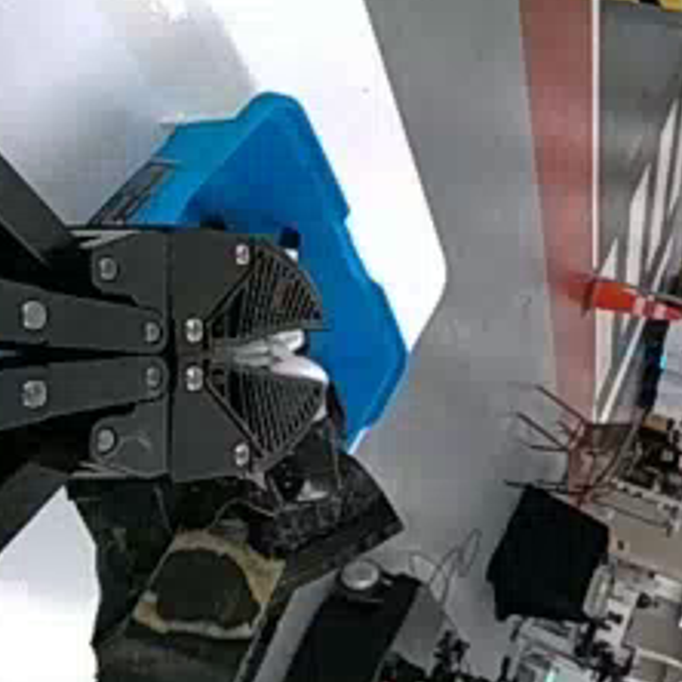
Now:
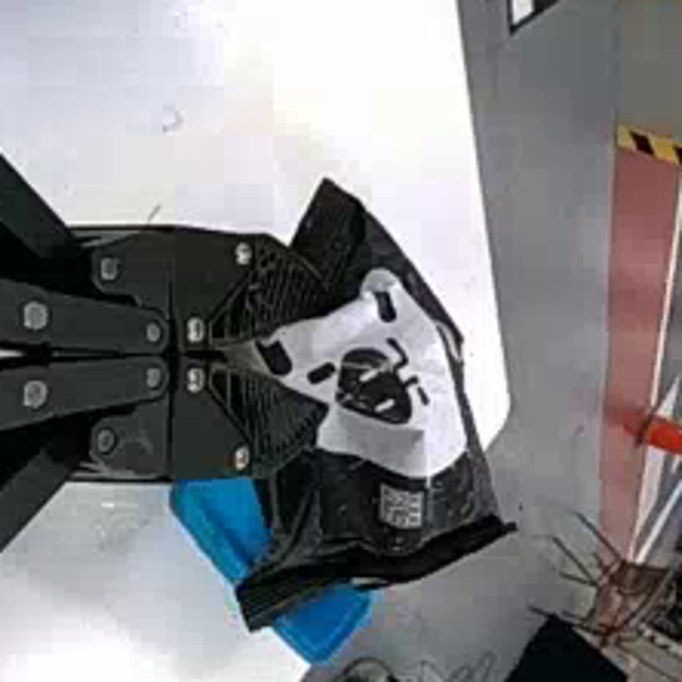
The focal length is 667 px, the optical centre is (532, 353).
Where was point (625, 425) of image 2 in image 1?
[570, 293]
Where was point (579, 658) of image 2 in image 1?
[562, 521]
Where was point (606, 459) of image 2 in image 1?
[556, 329]
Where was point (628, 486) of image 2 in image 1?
[581, 352]
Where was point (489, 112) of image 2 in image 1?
out of view
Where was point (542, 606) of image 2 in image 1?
[517, 479]
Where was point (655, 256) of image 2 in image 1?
[577, 117]
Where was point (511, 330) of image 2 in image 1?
[438, 208]
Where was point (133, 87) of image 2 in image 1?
out of view
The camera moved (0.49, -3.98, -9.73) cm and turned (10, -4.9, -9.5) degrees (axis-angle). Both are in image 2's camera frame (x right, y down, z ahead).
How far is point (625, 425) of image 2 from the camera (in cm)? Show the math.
Match in image 1: (570, 293)
Lens distortion: small
Without the rotation = (570, 293) rotated by (-10, 4.9, 9.5) degrees = (627, 421)
Shift in y = 421 - 425 = -4 px, too small to triangulate
Estimated depth ≈ 484.9 cm
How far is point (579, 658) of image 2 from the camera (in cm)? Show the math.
Match in image 1: (562, 521)
Lens distortion: small
Without the rotation = (562, 521) rotated by (-10, 4.9, 9.5) degrees = (583, 661)
Shift in x = 583 - 579 = 4 px, too small to triangulate
Estimated depth ≈ 471.9 cm
